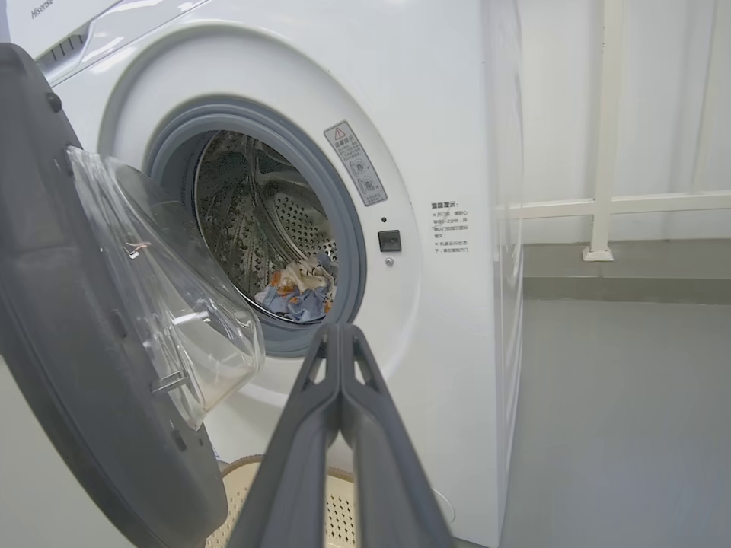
The distance separating the white railing @ x=605, y=129 and the steel drum @ x=267, y=221 is roughly 815 millimetres.
The distance separating point x=723, y=344 and point x=299, y=335 is roughly 903 millimetres.
The distance separating point x=283, y=322 and point x=346, y=57 is roughly 387 millimetres.
The distance separating point x=722, y=450 and point x=531, y=93 is roughly 821 millimetres.
